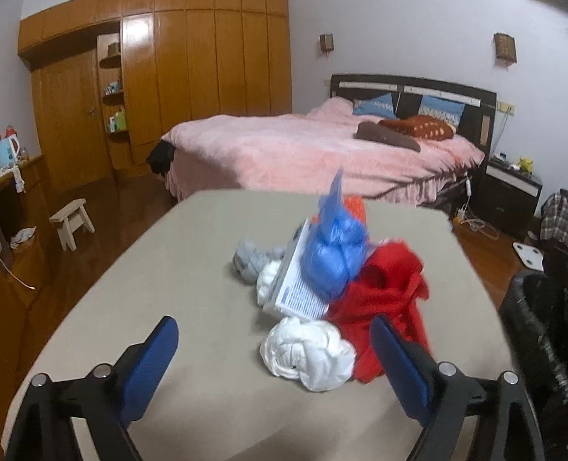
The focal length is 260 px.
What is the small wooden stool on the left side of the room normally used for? A stool is normally used for sitting on.
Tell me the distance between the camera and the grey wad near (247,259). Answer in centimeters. 28.9 cm
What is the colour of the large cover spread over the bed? The cover spread over the bed is pink.
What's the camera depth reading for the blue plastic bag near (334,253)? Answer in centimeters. 21.3 cm
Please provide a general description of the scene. The scene shows a bedroom in which a pile of bags and crumpled items rests on a pale table in the foreground. Behind the table there is a bed, with wooden cabinetry along the wall to the left. Parts of a gripper are visible at the lower edge of the view.
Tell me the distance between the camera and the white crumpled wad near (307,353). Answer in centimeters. 17.9 cm
